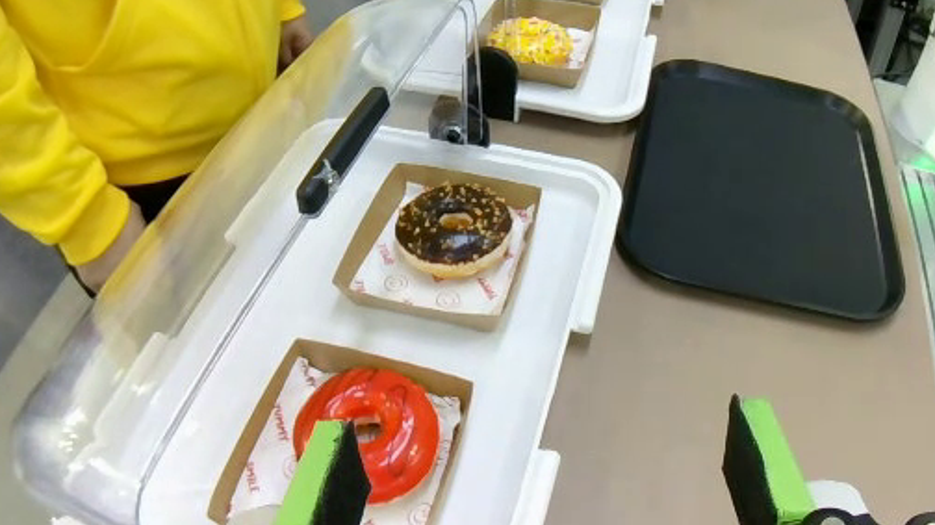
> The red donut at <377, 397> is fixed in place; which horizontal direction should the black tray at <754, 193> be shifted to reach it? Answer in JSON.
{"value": "left"}
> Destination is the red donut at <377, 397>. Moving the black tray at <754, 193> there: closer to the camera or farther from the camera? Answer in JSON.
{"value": "closer"}
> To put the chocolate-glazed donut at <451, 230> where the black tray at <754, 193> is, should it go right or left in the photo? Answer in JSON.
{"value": "right"}
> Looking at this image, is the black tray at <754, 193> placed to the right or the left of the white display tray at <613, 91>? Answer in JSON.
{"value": "right"}
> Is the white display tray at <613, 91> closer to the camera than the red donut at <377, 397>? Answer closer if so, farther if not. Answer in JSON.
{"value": "farther"}
